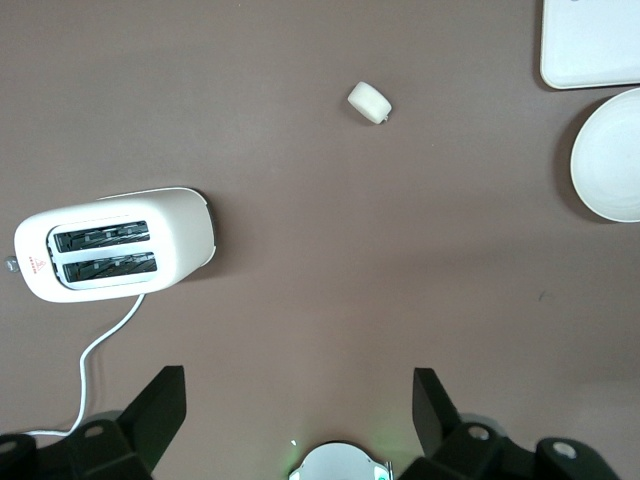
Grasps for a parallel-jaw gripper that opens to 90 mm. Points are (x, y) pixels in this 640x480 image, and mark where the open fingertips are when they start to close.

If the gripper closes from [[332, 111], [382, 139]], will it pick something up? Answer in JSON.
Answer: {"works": false, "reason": "misses"}

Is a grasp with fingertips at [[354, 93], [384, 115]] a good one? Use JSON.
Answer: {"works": false, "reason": "too_narrow"}

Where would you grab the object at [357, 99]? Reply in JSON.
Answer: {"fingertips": [[358, 120], [381, 88]]}

